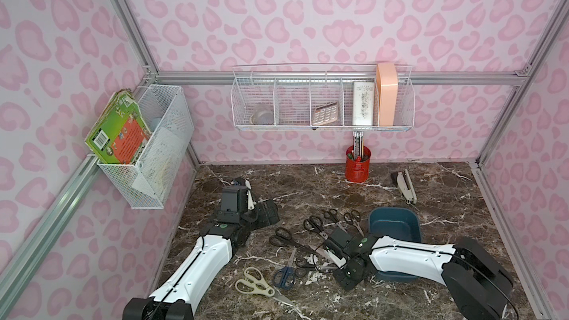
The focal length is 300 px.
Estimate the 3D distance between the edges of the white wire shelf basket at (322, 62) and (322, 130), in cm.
23.4
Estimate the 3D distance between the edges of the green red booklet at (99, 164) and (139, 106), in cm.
18.7
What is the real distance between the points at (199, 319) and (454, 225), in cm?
86.2
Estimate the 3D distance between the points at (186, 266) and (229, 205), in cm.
18.4
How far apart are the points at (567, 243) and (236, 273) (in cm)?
97.7
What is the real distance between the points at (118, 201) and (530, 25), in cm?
127.0
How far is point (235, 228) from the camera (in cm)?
63.0
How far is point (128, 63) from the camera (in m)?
0.86
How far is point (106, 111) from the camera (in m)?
0.69
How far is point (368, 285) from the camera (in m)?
0.91
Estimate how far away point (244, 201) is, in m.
0.70
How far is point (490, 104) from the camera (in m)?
1.07
